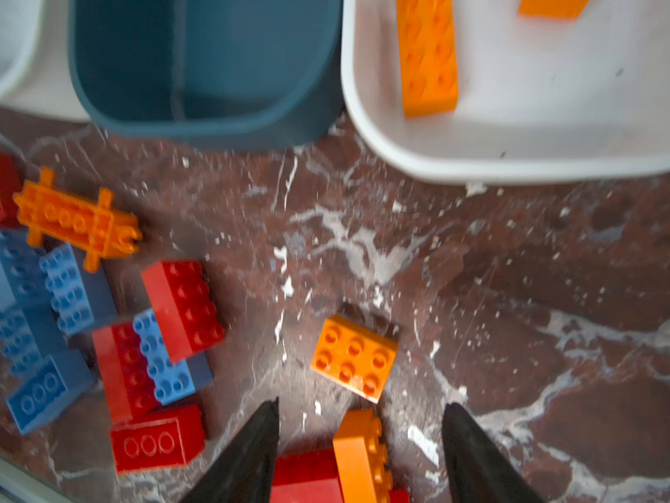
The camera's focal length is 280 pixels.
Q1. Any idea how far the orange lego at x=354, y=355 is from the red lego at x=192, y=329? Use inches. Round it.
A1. It's about 4 inches.

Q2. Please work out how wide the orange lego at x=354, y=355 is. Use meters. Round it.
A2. Around 0.05 meters across.

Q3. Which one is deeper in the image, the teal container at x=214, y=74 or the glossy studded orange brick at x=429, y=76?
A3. The teal container is further.

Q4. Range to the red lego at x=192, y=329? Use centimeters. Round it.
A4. Maybe 19 centimeters.

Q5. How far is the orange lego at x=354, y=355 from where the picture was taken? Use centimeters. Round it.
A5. 17 centimeters.

